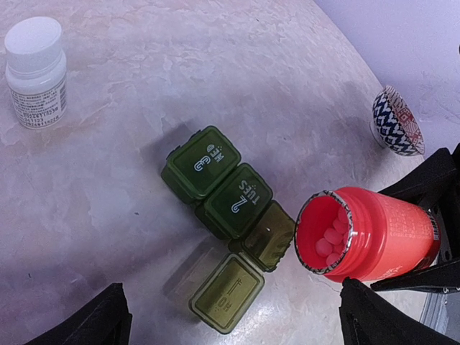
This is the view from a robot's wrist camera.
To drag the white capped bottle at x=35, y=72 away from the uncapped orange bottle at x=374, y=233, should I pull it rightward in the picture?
no
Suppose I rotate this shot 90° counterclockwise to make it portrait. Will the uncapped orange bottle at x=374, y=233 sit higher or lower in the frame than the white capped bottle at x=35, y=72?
higher
